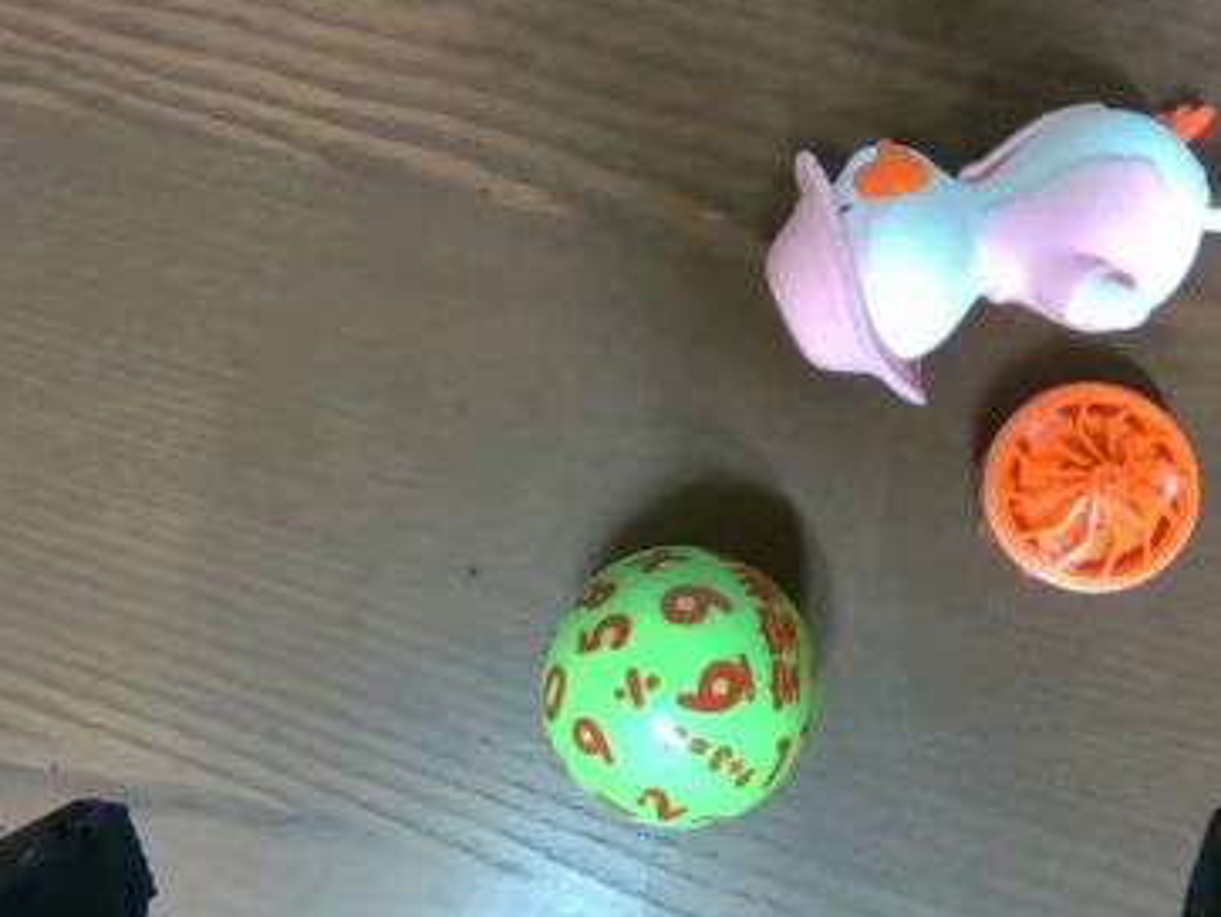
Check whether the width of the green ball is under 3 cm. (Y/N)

N

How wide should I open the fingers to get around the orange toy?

around 5.2 cm

